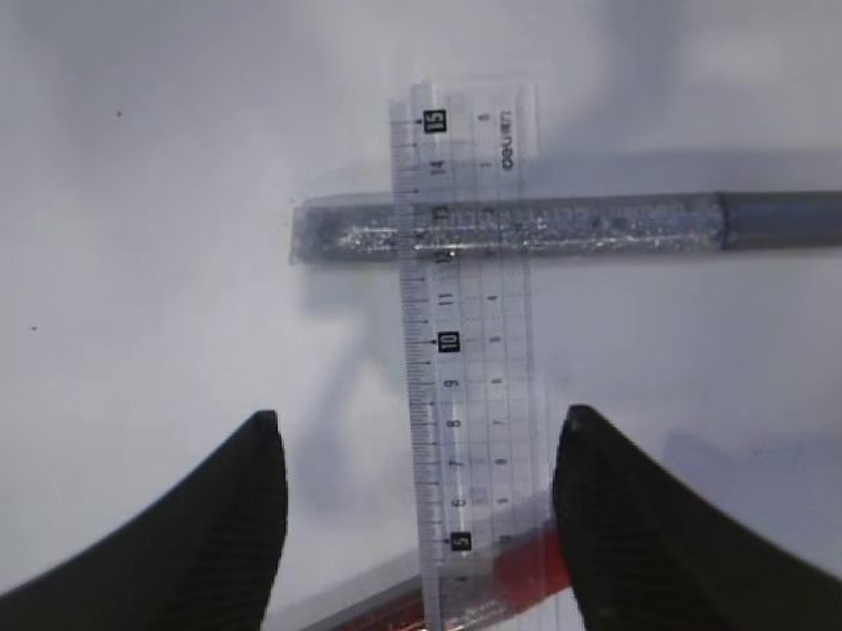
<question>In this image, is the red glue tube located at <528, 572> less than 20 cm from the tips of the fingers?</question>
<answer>yep</answer>
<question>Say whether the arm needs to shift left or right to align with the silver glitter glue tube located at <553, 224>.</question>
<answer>right</answer>
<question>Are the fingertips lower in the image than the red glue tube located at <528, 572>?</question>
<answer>nope</answer>
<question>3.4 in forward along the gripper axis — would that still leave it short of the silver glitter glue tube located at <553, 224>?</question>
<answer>nope</answer>
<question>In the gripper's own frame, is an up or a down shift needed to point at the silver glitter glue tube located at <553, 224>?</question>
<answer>up</answer>
